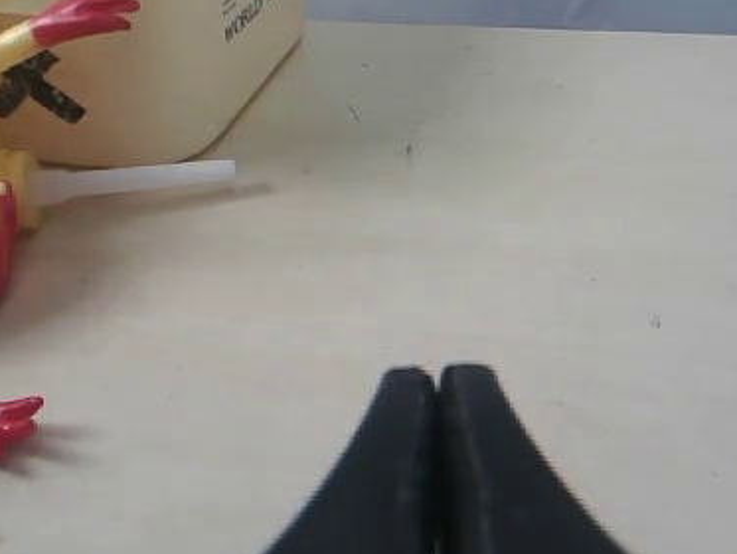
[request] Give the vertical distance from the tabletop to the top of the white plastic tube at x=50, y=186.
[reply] 2.0 cm
